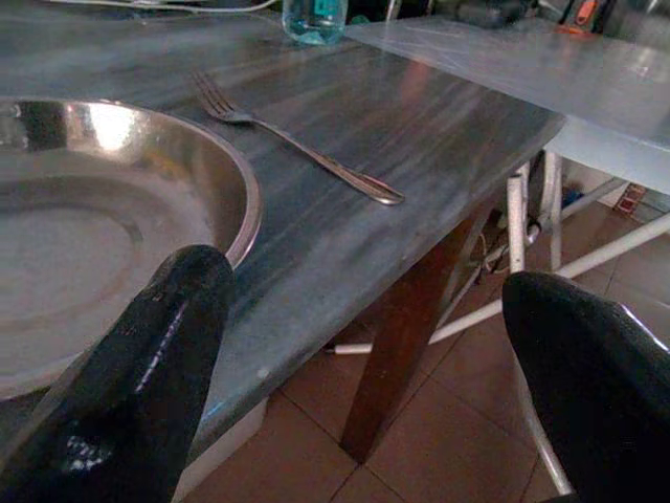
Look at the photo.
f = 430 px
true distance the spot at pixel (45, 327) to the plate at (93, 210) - 0.06 metres.
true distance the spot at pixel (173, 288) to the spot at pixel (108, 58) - 0.33 metres.
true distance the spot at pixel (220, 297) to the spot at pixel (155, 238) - 0.10 metres.
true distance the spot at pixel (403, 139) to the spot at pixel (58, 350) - 0.25 metres.
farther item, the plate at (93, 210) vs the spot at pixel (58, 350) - The plate at (93, 210).
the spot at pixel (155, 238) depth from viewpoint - 0.18 metres.
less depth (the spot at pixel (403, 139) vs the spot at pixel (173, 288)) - The spot at pixel (173, 288).
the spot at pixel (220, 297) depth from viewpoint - 0.09 metres.
